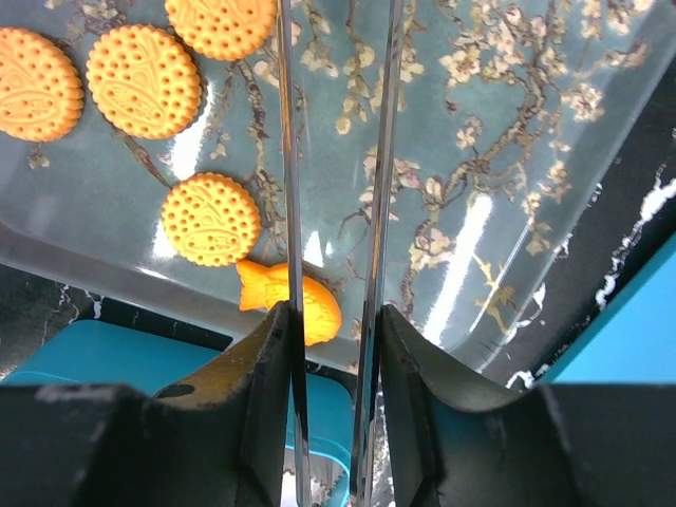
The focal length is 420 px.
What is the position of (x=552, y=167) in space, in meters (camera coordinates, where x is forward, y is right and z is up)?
(0.210, 0.108, 0.046)

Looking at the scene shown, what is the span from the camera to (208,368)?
0.09 meters

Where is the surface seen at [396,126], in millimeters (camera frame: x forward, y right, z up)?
(200, 26, 64)

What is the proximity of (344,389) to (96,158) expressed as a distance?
7.42 inches

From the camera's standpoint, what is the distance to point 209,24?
0.17 m

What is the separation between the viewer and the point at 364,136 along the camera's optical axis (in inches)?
7.93

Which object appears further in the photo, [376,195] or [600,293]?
[600,293]

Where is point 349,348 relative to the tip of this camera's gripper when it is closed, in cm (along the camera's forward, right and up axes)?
(9.2, 0.6, -3.3)

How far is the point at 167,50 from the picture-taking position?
0.18m

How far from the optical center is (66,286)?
9.22 inches

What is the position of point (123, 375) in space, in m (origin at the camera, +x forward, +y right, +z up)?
(0.208, -0.111, -0.060)

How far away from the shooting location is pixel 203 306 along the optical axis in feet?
0.75

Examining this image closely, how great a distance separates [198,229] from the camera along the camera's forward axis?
0.21m

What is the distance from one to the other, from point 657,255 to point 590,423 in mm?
250

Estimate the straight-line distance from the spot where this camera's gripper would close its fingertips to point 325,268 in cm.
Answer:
7.9

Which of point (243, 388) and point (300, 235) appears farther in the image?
point (300, 235)

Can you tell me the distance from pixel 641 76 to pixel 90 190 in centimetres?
27.1

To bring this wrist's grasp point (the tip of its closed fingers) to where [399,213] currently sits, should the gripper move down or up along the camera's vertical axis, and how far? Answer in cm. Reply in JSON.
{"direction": "up", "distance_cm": 4.2}

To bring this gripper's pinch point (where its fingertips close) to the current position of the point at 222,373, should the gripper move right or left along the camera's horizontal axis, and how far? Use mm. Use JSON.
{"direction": "left", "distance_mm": 23}

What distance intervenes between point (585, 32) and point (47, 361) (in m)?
0.30

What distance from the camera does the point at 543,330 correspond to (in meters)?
0.25

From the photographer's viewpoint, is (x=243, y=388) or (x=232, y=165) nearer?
(x=243, y=388)

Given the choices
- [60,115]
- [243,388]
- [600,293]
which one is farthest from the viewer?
[600,293]

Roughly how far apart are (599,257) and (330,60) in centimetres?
18.2

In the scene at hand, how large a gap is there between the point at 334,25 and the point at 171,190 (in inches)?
4.23

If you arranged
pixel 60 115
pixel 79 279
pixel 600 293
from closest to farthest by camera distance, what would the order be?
pixel 60 115 < pixel 79 279 < pixel 600 293

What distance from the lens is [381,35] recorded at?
0.19 metres
